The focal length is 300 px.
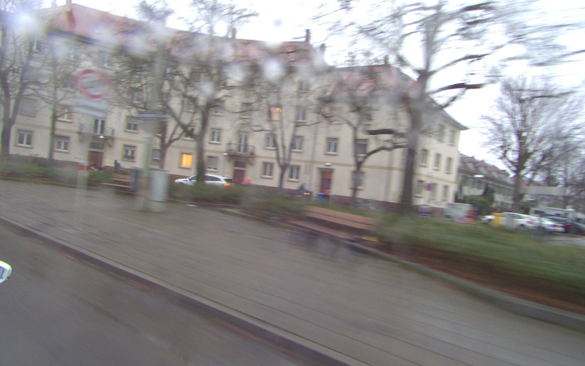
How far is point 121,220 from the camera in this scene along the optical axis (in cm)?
750

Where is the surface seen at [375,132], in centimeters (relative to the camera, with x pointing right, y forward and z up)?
(326, 1203, 226)

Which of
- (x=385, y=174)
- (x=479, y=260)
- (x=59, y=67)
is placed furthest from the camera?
(x=385, y=174)

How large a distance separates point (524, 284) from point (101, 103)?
8380 mm

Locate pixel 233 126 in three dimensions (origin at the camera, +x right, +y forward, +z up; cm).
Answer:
(-664, 3323, 693)

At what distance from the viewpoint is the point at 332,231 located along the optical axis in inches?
293

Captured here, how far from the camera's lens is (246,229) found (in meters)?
8.30

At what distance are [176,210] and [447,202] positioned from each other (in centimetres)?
2578

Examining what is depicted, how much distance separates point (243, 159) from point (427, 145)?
1918cm

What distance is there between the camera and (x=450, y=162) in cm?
3391

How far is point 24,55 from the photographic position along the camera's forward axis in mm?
5443

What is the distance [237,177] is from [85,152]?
1591 cm

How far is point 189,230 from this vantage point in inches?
286

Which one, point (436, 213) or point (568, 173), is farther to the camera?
point (568, 173)

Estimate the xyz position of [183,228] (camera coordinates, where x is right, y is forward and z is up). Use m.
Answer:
(-2.77, 7.55, -0.89)

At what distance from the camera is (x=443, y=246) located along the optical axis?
5.57 m

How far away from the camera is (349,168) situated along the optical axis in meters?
29.4

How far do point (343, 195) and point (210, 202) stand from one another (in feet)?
61.6

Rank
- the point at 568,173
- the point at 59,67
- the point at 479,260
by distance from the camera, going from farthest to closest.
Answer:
the point at 568,173
the point at 59,67
the point at 479,260

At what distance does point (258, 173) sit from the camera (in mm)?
32646

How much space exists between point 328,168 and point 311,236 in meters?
22.7

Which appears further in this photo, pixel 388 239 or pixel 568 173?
pixel 568 173

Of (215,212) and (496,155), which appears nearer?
(215,212)
